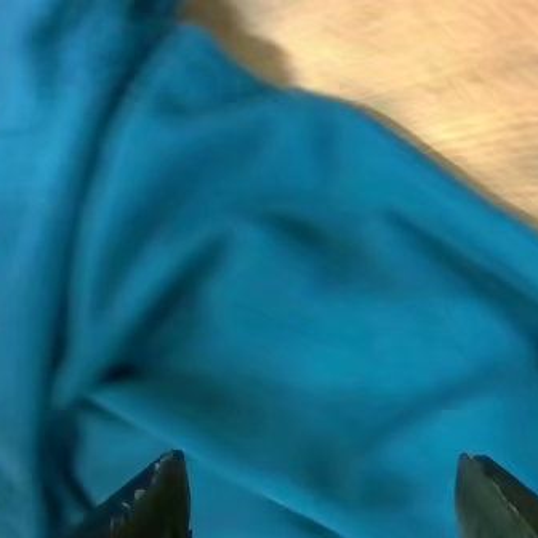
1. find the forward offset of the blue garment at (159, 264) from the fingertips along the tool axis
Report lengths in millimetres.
103
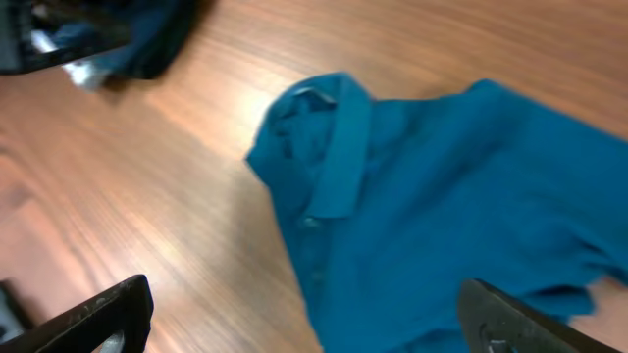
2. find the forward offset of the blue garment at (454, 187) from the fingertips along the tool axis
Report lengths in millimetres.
198
